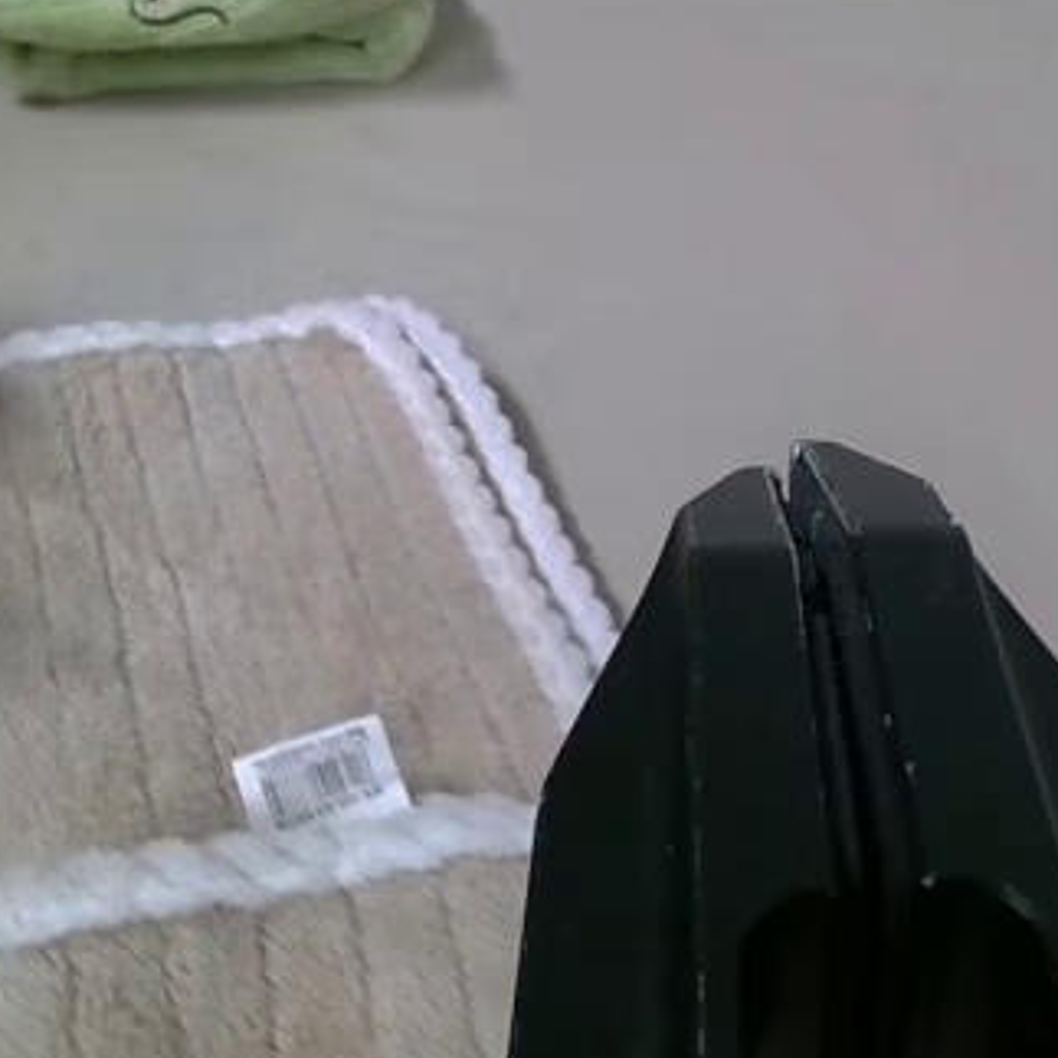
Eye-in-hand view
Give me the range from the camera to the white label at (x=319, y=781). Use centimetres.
About 21.4 centimetres from the camera.
